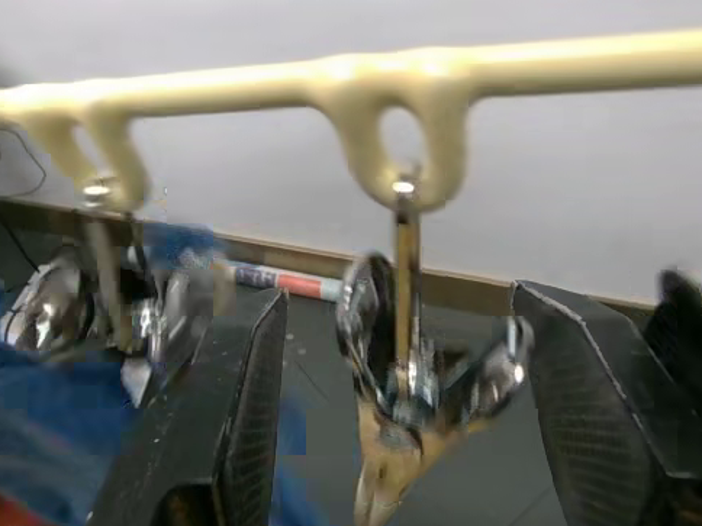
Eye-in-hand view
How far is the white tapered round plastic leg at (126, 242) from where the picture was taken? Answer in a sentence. I can't see the white tapered round plastic leg here.
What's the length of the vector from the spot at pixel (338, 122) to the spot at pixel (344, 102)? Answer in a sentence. That's roughly 0.5 cm.
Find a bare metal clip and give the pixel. (399, 362)
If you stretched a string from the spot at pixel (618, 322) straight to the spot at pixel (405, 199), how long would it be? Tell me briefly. Close to 3.7 cm.
